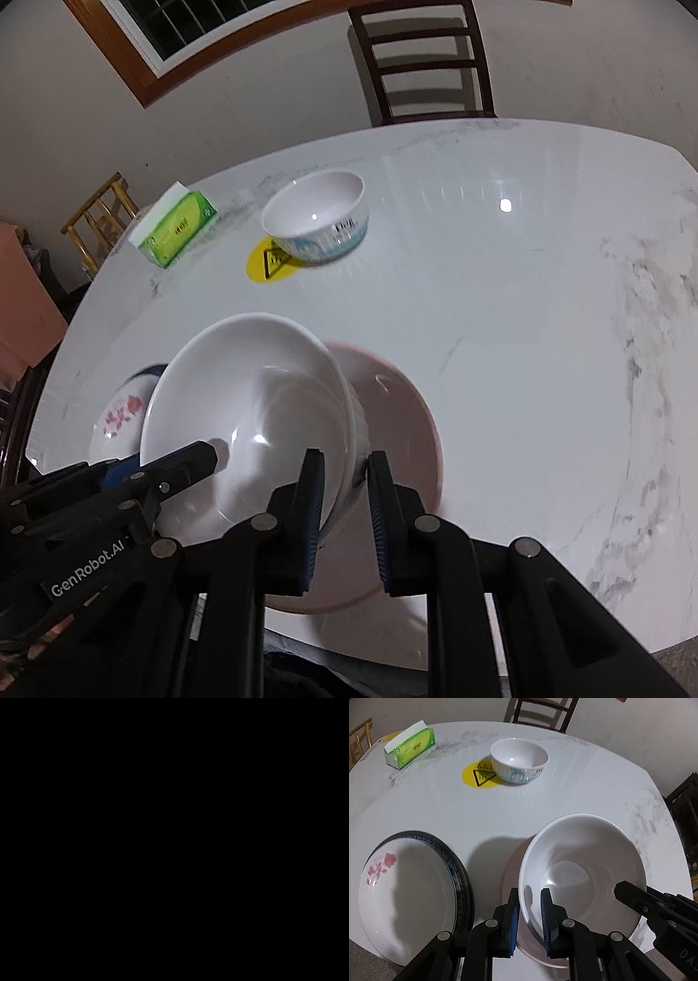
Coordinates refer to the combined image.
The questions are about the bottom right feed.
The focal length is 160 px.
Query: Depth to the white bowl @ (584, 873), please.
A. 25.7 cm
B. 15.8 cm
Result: B
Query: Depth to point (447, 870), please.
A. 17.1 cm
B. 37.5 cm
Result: A
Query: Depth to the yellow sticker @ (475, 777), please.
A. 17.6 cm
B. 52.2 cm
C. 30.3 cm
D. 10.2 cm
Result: C
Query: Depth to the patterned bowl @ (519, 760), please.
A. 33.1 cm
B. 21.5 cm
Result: A
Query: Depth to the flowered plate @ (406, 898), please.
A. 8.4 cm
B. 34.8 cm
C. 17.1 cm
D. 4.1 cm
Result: C
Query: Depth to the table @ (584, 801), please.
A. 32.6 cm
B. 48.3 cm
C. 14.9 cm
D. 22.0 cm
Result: A
